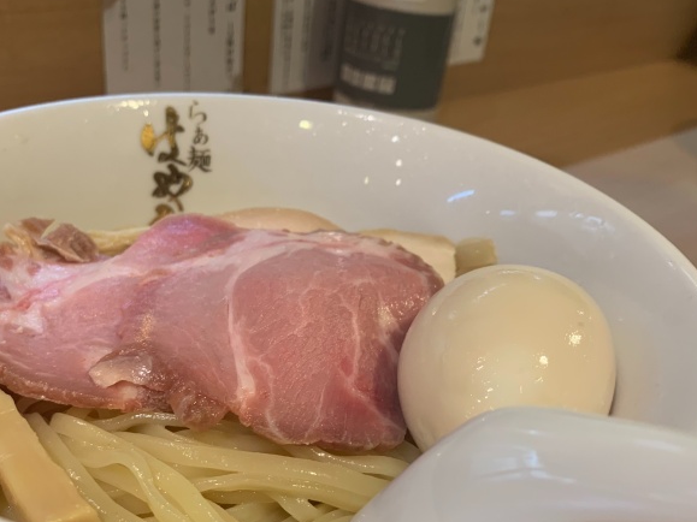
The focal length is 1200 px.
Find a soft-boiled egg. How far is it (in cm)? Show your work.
Pixel: (504, 350)
Endpoints: (399, 374), (608, 326)
Apparent span = √((608 − 399)² + (374 − 326)²) = 214 px
Physical span ≈ 4.8 cm
Depth = focal length × physical span ÷ apparent span = 1200 × 4.8 ÷ 214 = 26.9 cm
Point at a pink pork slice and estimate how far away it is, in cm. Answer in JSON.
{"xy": [205, 326], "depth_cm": 28.7}
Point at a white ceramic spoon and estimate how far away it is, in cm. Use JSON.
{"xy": [559, 487], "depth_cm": 20.6}
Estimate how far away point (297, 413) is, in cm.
27.6
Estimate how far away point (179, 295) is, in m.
0.295
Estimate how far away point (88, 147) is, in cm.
33.4
